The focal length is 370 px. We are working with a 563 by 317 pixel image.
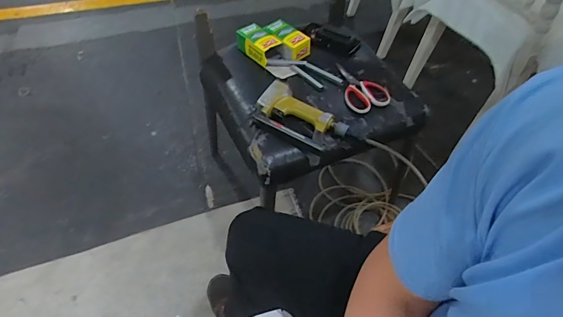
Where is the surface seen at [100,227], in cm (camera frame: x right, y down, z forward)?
(-62.5, 23.7, 129.1)

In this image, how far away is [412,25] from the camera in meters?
1.412

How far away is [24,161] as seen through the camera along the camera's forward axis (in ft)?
4.839

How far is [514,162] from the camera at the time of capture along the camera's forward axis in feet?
0.797

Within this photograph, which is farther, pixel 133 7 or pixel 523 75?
pixel 133 7

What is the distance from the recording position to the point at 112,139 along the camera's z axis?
5.190 feet

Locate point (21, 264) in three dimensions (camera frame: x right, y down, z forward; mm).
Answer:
(-834, 339, 1198)

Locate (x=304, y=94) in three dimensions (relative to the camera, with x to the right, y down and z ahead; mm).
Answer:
(56, -152, 888)

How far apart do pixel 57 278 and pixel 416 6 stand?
1400mm

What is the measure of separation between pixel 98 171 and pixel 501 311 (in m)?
1.524

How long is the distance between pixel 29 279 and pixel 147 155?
23.63 inches

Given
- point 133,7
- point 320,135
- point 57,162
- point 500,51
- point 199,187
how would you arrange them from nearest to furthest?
1. point 320,135
2. point 500,51
3. point 199,187
4. point 57,162
5. point 133,7

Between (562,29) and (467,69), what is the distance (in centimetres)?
63.8

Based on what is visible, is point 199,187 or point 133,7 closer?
point 199,187

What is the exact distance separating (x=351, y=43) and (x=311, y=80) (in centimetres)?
16.9

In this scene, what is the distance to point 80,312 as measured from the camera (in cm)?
104.5

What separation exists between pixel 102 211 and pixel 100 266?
283 millimetres

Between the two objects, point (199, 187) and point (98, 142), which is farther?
point (98, 142)

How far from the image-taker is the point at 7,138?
4.934 feet

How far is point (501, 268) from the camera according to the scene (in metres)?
0.247

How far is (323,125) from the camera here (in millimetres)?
807

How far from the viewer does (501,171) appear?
24.9 centimetres

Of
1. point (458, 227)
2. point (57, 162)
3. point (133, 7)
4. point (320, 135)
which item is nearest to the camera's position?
point (458, 227)
